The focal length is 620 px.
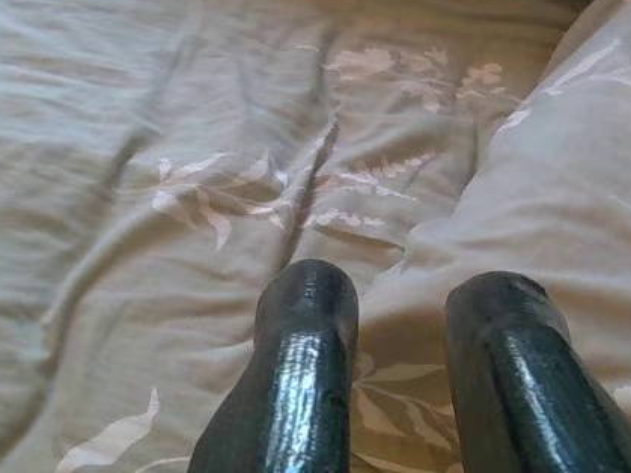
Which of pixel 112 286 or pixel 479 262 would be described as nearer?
pixel 479 262

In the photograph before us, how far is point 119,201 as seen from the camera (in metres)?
0.425

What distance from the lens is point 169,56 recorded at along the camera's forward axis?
1.780ft

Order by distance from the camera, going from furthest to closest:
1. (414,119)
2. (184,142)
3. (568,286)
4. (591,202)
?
(414,119) > (184,142) > (591,202) > (568,286)

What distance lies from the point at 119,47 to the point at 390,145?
0.248 m

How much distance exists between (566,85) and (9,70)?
445mm

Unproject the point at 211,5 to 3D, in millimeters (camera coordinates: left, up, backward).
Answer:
(101, 225, -608)

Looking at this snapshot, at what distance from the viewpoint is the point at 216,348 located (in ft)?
1.212

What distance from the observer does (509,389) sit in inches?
2.64

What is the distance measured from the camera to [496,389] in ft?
0.228

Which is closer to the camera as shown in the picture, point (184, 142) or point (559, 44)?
point (184, 142)

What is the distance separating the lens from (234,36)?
0.581 meters

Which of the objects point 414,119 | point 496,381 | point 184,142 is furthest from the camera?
point 414,119

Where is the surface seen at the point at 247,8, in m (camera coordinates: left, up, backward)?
(0.067, 0.226, -0.617)

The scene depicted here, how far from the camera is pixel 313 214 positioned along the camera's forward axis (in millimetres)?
450

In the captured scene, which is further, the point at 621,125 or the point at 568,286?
the point at 621,125

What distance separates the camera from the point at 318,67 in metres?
0.576

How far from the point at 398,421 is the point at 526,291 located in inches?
9.53

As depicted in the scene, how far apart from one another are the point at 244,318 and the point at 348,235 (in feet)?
0.338

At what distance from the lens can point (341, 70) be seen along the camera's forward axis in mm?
579

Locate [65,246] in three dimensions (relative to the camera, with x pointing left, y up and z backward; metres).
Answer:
(0.159, -0.007, -0.396)

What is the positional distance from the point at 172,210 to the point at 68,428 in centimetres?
16.2

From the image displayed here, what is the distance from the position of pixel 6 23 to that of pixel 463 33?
1.417ft
